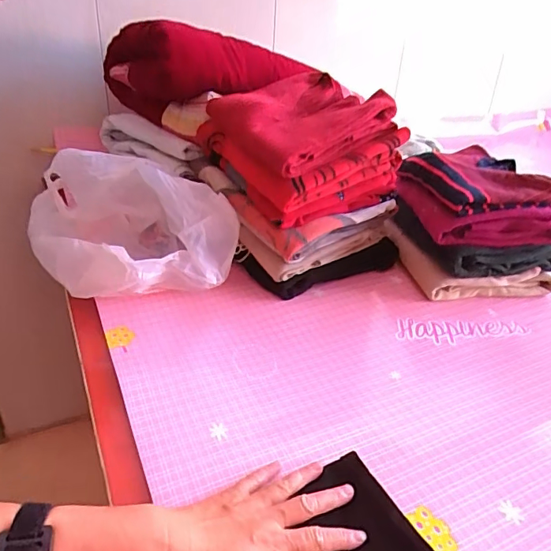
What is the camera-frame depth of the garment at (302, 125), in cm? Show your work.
Opposite edges: (234, 144), (393, 98)
Real span parallel to the image plane ~ 24.7 cm
Span in pixels = sqrt((393 - 234)**2 + (144 - 98)**2) = 166 px
Focal length ~ 480 px
Depth = focal length * real span / span in pixels = 480 * 24.7 / 166 = 71.4 cm
